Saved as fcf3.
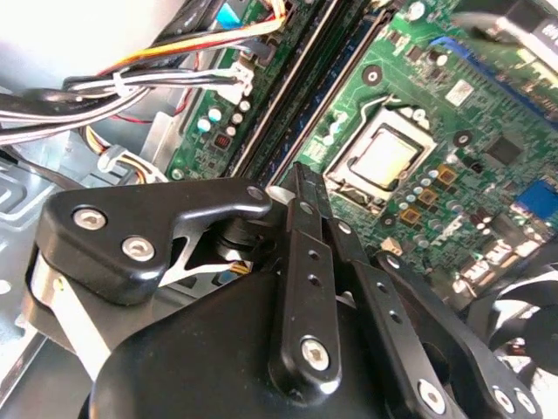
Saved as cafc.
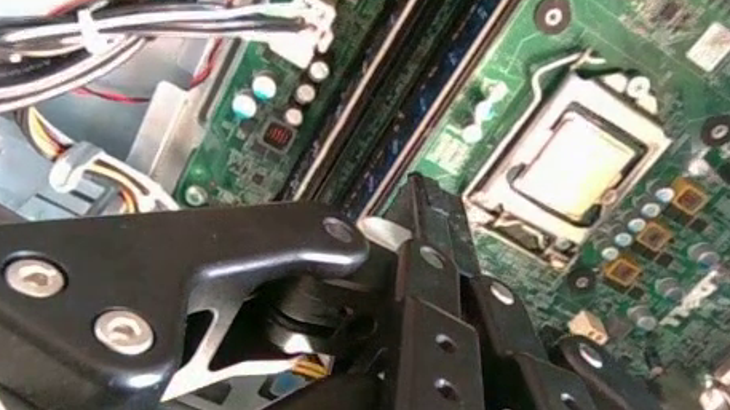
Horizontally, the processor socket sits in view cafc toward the right.
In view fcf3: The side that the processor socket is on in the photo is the right.
